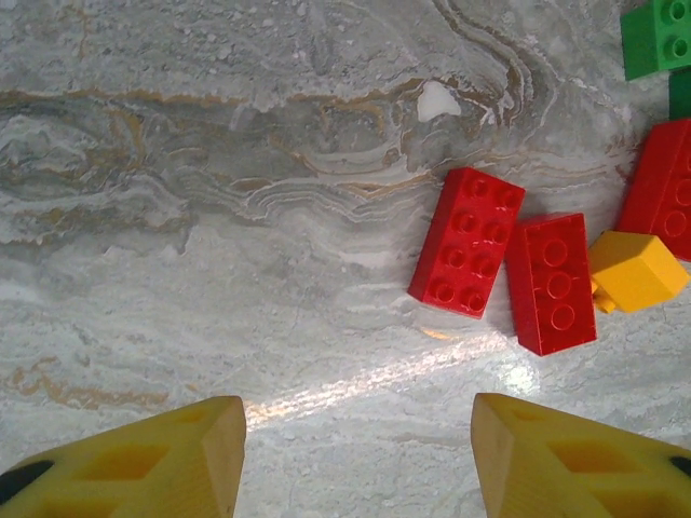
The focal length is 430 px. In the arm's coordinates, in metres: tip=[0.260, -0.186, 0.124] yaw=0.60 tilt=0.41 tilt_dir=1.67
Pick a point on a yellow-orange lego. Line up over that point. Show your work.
Yellow-orange lego: at (637, 274)
Where the gripper would land: (309, 313)
Error right in the image ≈ 0.153 m
Error up in the image ≈ 0.016 m
Image right, in the arm's axes = (cos(yaw), sin(yaw)) = (cos(0.60), sin(0.60)) = (0.825, 0.565)
Image up, in the arm's axes = (-sin(yaw), cos(yaw)) = (-0.565, 0.825)
Move = error right · image right + error up · image up = 0.153 · (0.825, 0.565) + 0.016 · (-0.565, 0.825) = (0.117, 0.100) m
Goal = tip + move = (0.260, -0.186) + (0.117, 0.100) = (0.377, -0.086) m
Distance to move = √(0.117² + 0.100²) = 0.154 m
Lined up before the move (within 0.02 m)? 0.154 ≥ 0.02, so no
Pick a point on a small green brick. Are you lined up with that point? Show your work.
Small green brick: at (655, 29)
Where the gripper would land: (309, 313)
Error right in the image ≈ 0.160 m
Error up in the image ≈ 0.129 m
Image right, in the arm's axes = (cos(yaw), sin(yaw)) = (cos(0.60), sin(0.60)) = (0.825, 0.565)
Image up, in the arm's axes = (-sin(yaw), cos(yaw)) = (-0.565, 0.825)
Move = error right · image right + error up · image up = 0.160 · (0.825, 0.565) + 0.129 · (-0.565, 0.825) = (0.059, 0.197) m
Goal = tip + move = (0.260, -0.186) + (0.059, 0.197) = (0.319, 0.011) m
Distance to move = √(0.059² + 0.197²) = 0.206 m
Lined up (within 0.02 m)? 0.206 ≥ 0.02, so no
